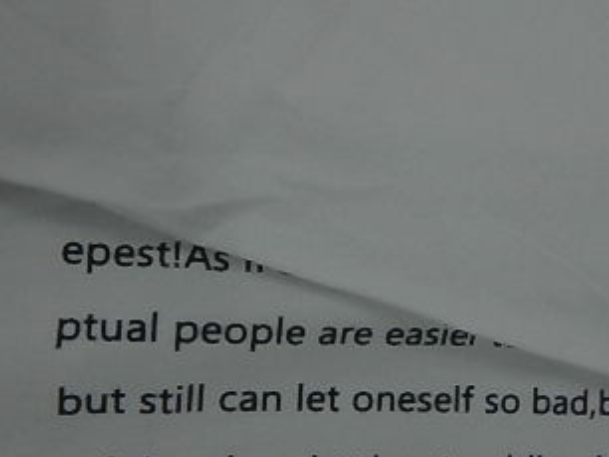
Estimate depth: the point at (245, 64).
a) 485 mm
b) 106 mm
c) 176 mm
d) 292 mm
d)
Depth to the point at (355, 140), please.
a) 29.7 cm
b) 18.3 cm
a)
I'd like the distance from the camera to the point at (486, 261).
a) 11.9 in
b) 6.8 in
a)
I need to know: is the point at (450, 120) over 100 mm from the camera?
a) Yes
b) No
a)
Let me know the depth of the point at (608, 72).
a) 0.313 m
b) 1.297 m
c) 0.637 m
a)
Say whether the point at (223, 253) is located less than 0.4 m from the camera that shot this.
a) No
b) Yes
b)
